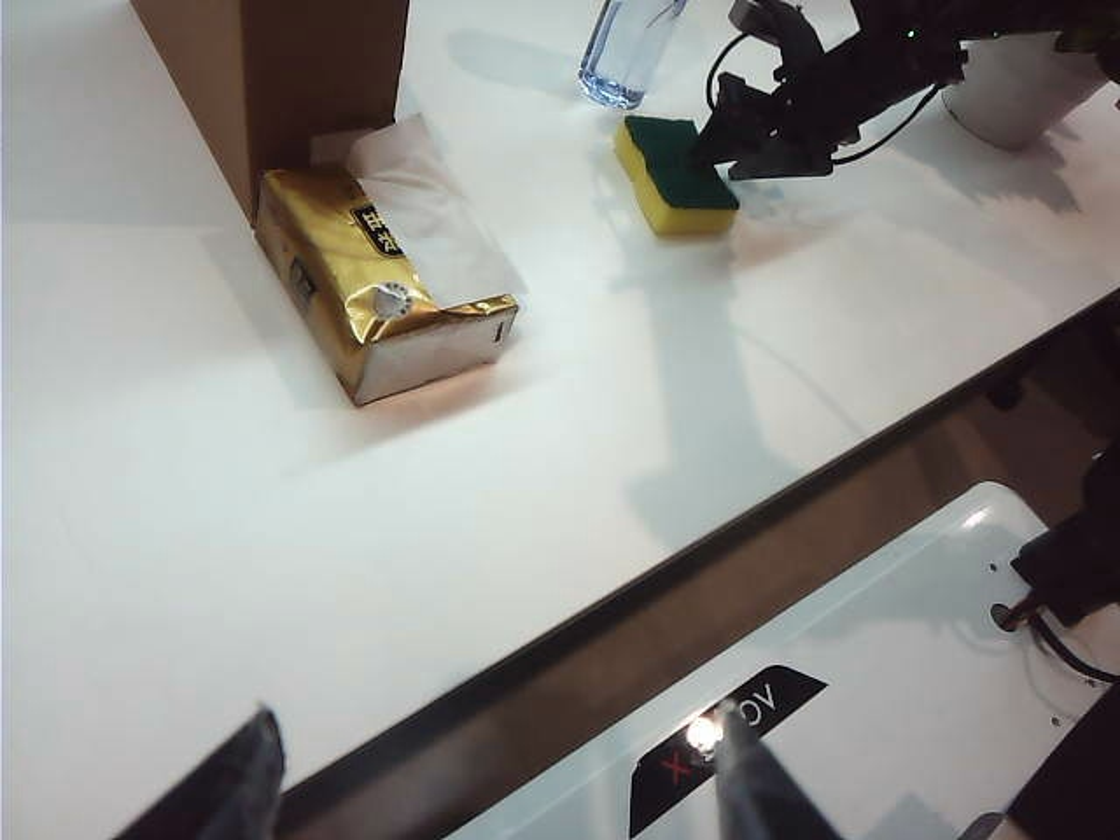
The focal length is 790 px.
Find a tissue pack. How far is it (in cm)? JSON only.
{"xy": [391, 340], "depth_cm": 42.9}
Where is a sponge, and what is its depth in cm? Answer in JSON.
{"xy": [683, 200], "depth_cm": 61.8}
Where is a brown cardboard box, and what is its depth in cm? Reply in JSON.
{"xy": [273, 74], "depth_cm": 42.3}
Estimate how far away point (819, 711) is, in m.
0.454
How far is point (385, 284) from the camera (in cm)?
43.5
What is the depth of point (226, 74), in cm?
43.9
